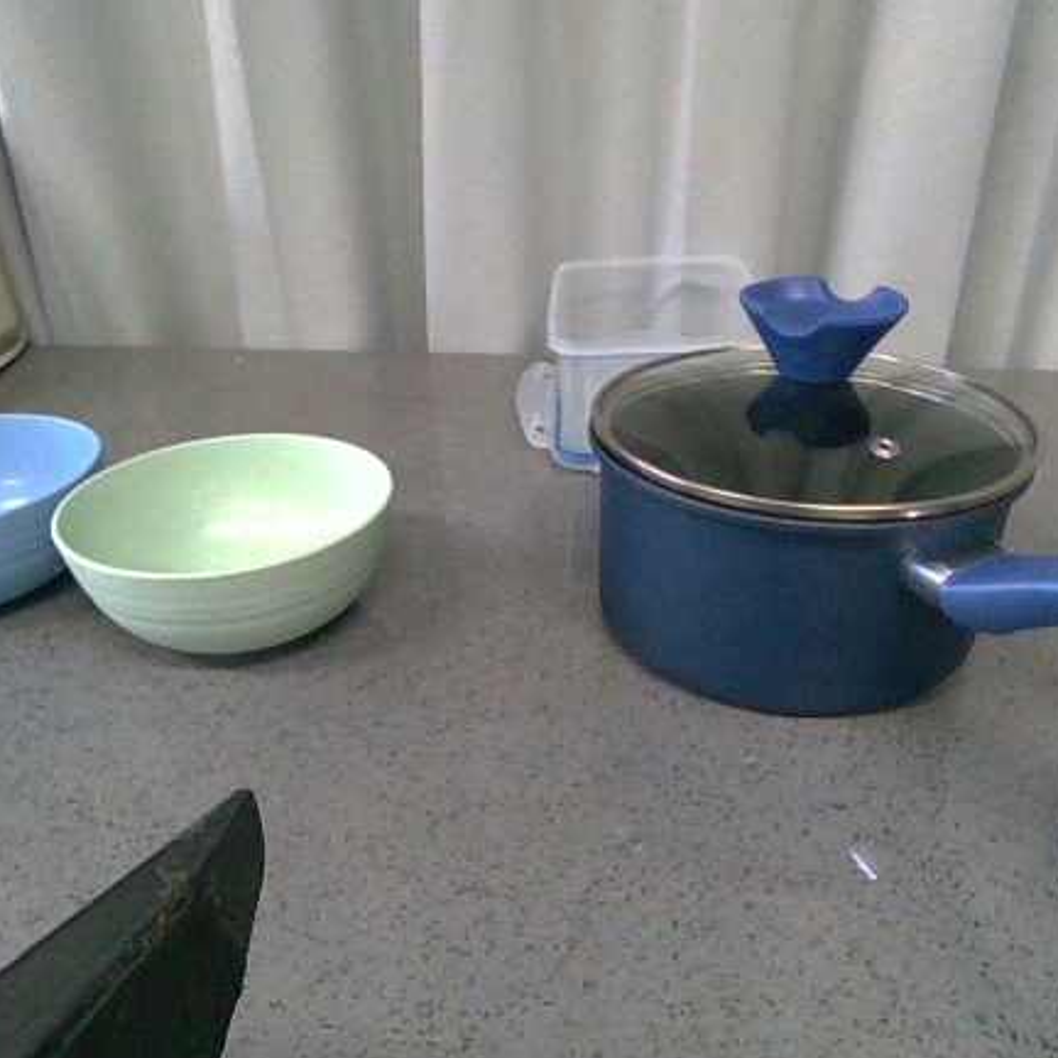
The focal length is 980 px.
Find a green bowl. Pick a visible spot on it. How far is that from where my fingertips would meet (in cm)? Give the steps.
Where the fingertips would meet: at (640, 818), depth ≈ 10.0 cm
Green bowl: at (224, 544), depth ≈ 44.9 cm
Ahead = object depth - fingertip depth = 44.9 - 10.0 = 34.9 cm
Right of the fingertips ≈ -16.5 cm
Down from the fingertips ≈ -4.8 cm
Total distance = sqrt(ahead^2 + right^2 + down^2) = sqrt(34.9^2 + (-16.5)^2 + (-4.8)^2) = 38.9 cm
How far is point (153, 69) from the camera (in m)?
0.670
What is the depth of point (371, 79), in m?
0.670
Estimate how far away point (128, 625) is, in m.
0.365
